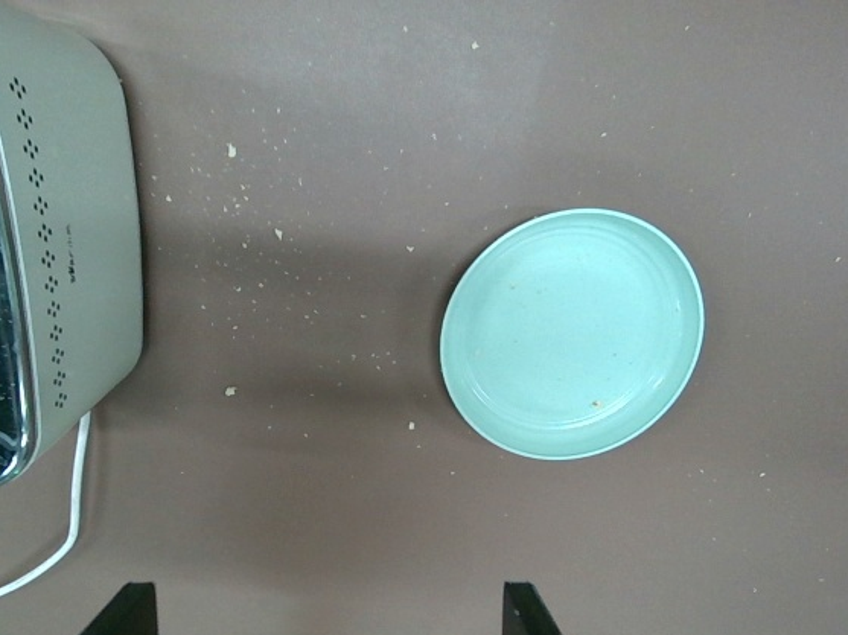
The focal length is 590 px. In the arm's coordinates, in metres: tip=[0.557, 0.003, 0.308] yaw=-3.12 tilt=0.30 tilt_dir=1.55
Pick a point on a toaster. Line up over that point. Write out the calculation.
Toaster: at (14, 245)
Where the gripper would land: (360, 297)
Gap right in the image ≈ -0.154 m
Gap up in the image ≈ 0.074 m
Image right, in the arm's axes = (cos(yaw), sin(yaw)) = (cos(-3.12), sin(-3.12)) = (-1.000, -0.022)
Image up, in the arm's axes = (-sin(yaw), cos(yaw)) = (0.022, -1.000)
Move = gap right × image right + gap up × image up = -0.154 × (-1.000, -0.022) + 0.074 × (0.022, -1.000) = (0.156, -0.071) m
New position = tip + move = (0.557, 0.003) + (0.156, -0.071) = (0.713, -0.068) m
Length of the move = √(0.156² + (-0.071)²) = 0.171 m
Lined up before moving (within 0.02 m)? 0.171 ≥ 0.02, so no
